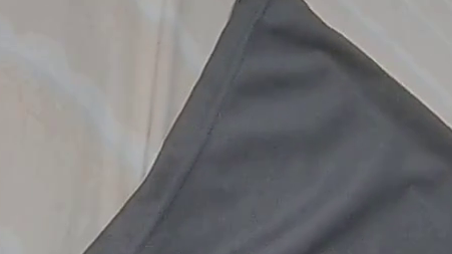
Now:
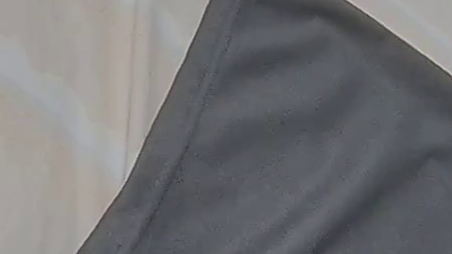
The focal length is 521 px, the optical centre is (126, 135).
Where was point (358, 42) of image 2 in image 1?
[354, 76]
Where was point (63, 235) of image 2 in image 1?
[88, 217]
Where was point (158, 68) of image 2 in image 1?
[177, 81]
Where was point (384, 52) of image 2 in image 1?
[376, 87]
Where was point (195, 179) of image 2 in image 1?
[206, 180]
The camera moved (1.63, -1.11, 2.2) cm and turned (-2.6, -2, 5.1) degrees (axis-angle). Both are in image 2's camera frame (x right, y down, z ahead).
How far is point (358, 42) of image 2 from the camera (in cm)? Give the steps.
Same point in image 1: (354, 76)
Lens distortion: too large to triangulate
Depth by eye ≈ 27.9 cm
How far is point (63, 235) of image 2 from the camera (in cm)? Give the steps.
Same point in image 1: (88, 217)
Lens distortion: small
With the camera's turn undone = (88, 217) rotated by (2.6, 2, -5.1) degrees = (113, 195)
Disparity in x = 113 − 63 = 50 px
Pixels from centre = 113 − 126 = -13 px
Depth = (focal length × move right − pixels from centre × move ahead) / disparity = (521 × 1.63 − (-13) × 2.2) / 50 = (849.23 − (-28.6)) / 50 = 877.83 / 50 = 17.6 cm
